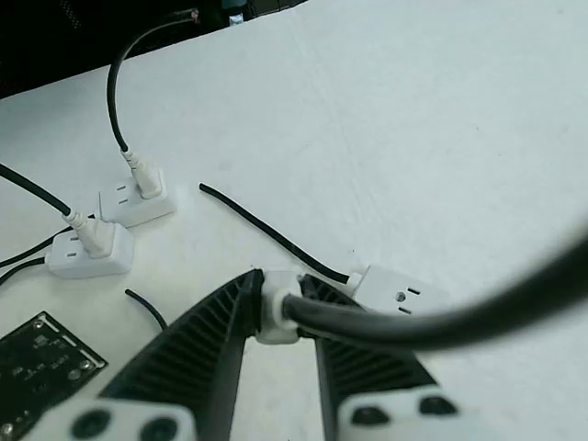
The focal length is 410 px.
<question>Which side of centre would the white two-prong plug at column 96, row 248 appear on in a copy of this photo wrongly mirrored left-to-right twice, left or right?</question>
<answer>Left.</answer>
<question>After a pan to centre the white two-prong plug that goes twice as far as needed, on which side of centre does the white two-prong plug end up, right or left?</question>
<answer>Right.</answer>
